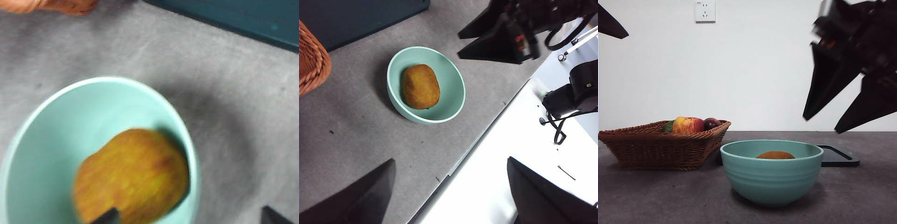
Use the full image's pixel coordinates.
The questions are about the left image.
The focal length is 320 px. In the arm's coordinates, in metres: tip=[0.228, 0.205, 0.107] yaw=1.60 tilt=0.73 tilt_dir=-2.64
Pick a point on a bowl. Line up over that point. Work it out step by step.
Bowl: pixel (34, 149)
Where the gripper would land: (239, 221)
Error right in the picture ≈ -0.112 m
Error up in the picture ≈ 0.041 m
Picture right, in the arm's axes = (cos(yaw), sin(yaw)) = (cos(1.60), sin(1.60)) = (-0.029, 1.000)
Picture up, in the arm's axes = (-sin(yaw), cos(yaw)) = (-1.000, -0.029)
Move = error right × picture right + error up × picture up = -0.112 × (-0.029, 1.000) + 0.041 × (-1.000, -0.029) = (-0.038, -0.113) m
New position = tip + move = (0.228, 0.205) + (-0.038, -0.113) = (0.190, 0.092) m
Distance to move = √((-0.038)² + (-0.113)²) = 0.119 m
Lined up before moving (within 0.02 m)? 0.119 ≥ 0.02, so no
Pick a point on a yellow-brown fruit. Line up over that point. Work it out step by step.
Yellow-brown fruit: pixel (131, 178)
Where the gripper would land: (239, 221)
Error right in the picture ≈ -0.048 m
Error up in the picture ≈ 0.021 m
Picture right, in the arm's axes = (cos(yaw), sin(yaw)) = (cos(1.60), sin(1.60)) = (-0.029, 1.000)
Picture up, in the arm's axes = (-sin(yaw), cos(yaw)) = (-1.000, -0.029)
Move = error right × picture right + error up × picture up = -0.048 × (-0.029, 1.000) + 0.021 × (-1.000, -0.029) = (-0.020, -0.049) m
New position = tip + move = (0.228, 0.205) + (-0.020, -0.049) = (0.208, 0.156) m
Distance to move = √((-0.020)² + (-0.049)²) = 0.053 m
Lined up before moving (within 0.02 m)? 0.053 ≥ 0.02, so no
